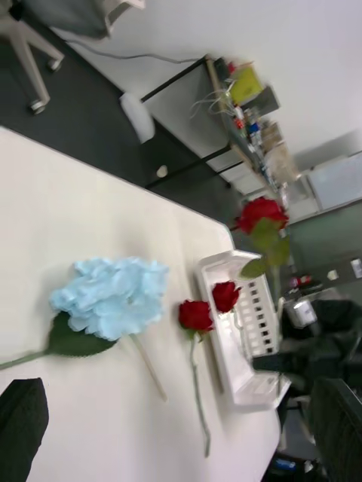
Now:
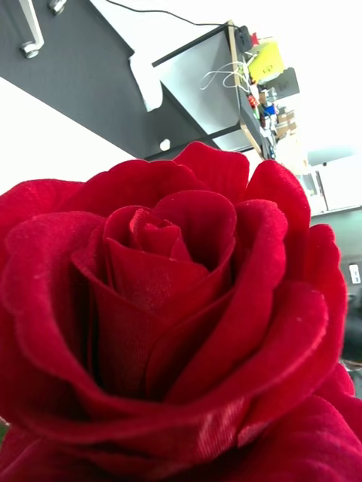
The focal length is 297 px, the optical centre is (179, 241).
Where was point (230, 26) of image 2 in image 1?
[208, 60]
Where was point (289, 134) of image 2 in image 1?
[275, 146]
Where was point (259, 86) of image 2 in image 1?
[241, 107]
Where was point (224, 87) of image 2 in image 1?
[210, 114]
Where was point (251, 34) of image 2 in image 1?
[227, 64]
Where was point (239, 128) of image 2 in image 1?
[230, 149]
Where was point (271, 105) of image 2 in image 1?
[255, 123]
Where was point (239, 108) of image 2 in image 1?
[227, 130]
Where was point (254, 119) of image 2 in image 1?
[241, 138]
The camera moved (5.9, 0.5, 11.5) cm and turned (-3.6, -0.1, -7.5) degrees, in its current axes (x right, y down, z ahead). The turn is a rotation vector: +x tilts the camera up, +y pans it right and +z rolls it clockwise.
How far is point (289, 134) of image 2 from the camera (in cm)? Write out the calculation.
Match in image 1: (275, 146)
Lens distortion: small
Without the rotation = (275, 146) rotated by (3.6, 0.1, 7.5) degrees = (291, 139)
Shift in y = 139 − 134 = 5 px, too small to triangulate
Depth ≈ 264.8 cm
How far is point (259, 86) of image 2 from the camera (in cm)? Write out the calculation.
Match in image 1: (241, 107)
Lens distortion: small
Without the rotation = (241, 107) rotated by (3.6, 0.1, 7.5) degrees = (262, 94)
Shift in y = 94 − 86 = 8 px, too small to triangulate
Depth ≈ 228.4 cm
